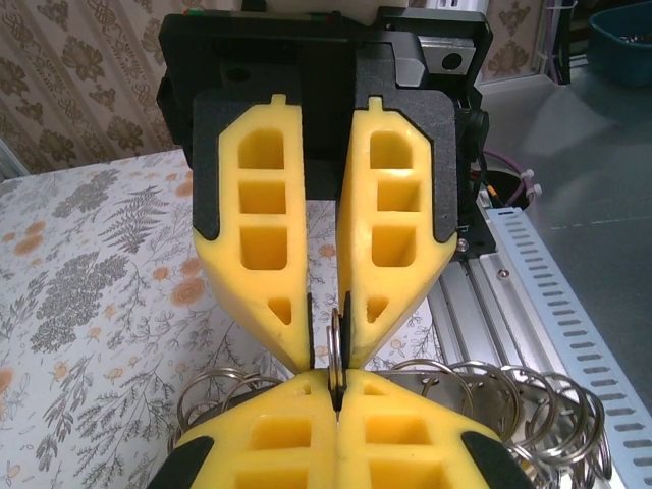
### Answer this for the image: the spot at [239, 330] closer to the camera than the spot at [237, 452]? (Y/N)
N

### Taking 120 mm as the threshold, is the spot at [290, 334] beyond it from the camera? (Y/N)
N

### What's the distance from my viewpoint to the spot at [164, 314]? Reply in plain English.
The z-distance from the camera to the spot at [164, 314] is 425 mm.

